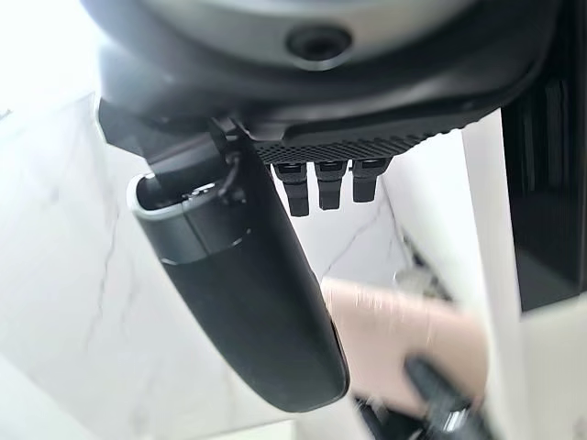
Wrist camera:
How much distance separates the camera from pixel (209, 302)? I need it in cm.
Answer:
About 6.6 cm from the camera.
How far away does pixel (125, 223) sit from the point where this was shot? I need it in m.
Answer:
Roughly 0.814 m from the viewpoint.
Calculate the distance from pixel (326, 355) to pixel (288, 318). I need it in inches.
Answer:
roughly 0.8 in
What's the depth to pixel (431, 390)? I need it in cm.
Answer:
About 20.2 cm.
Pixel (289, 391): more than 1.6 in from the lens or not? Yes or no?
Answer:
yes
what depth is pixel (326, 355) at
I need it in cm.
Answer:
I'd estimate 8.1 cm.
